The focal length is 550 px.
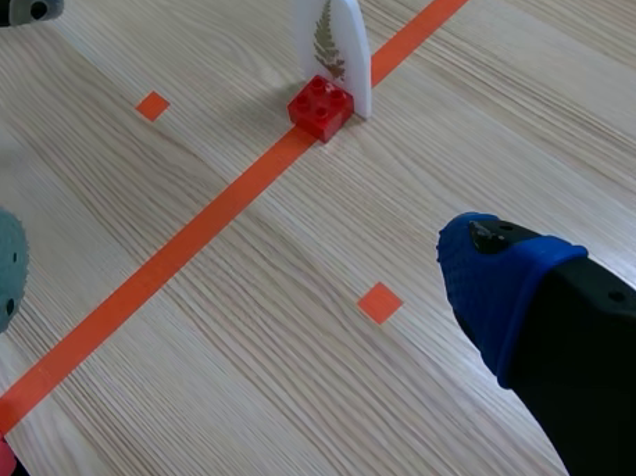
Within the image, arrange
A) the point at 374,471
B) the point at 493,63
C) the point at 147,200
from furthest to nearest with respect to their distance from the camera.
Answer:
the point at 493,63
the point at 147,200
the point at 374,471

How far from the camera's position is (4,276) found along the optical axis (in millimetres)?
106

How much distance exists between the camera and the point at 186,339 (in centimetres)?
33.0

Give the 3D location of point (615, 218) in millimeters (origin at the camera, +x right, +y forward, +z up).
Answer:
(185, 348, 12)

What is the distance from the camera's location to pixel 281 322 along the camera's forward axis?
0.33 meters

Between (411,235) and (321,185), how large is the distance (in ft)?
0.22

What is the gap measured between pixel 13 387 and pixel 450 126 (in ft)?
1.08

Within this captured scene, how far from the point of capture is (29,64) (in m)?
0.42

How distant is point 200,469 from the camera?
0.993ft

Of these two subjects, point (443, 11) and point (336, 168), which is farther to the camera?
point (443, 11)

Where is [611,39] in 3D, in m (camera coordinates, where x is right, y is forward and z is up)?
(0.213, 0.399, 0.144)

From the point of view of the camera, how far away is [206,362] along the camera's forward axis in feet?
1.06

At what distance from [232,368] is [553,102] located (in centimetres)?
28.0

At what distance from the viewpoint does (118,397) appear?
0.32m

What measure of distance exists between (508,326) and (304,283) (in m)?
0.25

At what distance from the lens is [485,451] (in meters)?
0.30

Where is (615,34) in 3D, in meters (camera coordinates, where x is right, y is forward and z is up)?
(0.217, 0.401, 0.149)

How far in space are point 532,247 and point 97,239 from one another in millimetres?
323

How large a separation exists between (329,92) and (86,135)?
0.18 m

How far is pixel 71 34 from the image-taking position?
1.397 ft

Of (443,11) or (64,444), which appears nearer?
(64,444)

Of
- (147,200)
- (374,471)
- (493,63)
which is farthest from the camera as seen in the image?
(493,63)

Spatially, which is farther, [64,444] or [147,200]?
[147,200]
